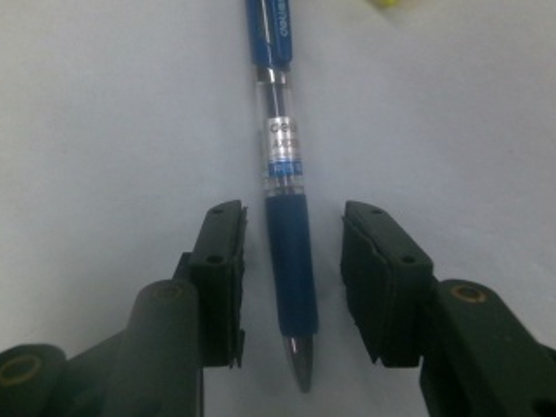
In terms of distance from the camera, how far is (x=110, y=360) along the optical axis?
60 millimetres

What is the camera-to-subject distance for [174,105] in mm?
116

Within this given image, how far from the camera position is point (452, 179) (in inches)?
4.61

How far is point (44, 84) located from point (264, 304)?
98mm

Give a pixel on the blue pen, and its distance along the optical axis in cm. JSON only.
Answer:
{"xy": [285, 183], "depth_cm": 10.5}

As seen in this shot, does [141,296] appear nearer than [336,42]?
Yes

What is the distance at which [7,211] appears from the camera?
0.113 metres

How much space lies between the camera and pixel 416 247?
0.074 meters

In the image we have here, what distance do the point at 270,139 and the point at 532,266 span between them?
3.42 inches

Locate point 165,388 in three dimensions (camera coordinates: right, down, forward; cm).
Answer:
(-1.5, 2.3, 4.8)

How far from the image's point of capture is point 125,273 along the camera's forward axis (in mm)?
112

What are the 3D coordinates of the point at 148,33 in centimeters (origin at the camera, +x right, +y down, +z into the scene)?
(-4.1, -5.5, 11.8)

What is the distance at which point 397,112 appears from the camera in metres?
0.118

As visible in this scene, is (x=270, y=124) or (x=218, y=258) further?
(x=270, y=124)

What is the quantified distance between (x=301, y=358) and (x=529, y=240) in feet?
0.252

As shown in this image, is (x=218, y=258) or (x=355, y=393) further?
(x=355, y=393)

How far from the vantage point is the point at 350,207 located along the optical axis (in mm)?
104
